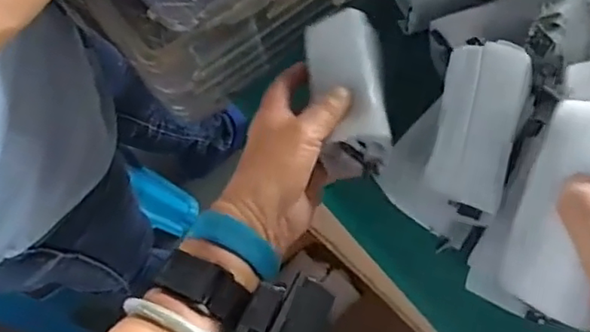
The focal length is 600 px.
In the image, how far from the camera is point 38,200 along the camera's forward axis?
485 mm

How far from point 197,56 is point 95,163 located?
0.162 meters

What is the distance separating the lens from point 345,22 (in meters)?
0.436

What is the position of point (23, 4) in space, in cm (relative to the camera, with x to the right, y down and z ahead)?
(-13.6, -8.3, 30.9)

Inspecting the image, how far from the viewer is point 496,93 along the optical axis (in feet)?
1.288

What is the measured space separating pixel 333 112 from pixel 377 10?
0.556 feet

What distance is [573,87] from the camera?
0.369 metres

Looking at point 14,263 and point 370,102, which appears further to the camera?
point 14,263

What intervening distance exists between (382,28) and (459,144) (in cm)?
18.1

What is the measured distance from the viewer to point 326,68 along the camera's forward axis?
17.07 inches

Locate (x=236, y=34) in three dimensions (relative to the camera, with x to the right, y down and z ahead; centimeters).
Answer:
(-4.2, -10.0, 44.4)

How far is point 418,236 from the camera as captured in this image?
0.440 m

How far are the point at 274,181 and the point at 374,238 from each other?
0.110 m

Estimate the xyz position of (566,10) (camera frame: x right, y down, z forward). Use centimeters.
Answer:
(20.0, -11.4, 41.2)

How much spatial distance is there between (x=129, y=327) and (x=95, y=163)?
0.245 metres

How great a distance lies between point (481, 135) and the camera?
0.389 m

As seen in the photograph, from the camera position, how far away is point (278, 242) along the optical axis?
37.4cm

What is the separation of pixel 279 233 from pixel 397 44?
24.1 centimetres

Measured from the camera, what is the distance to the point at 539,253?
1.104 ft
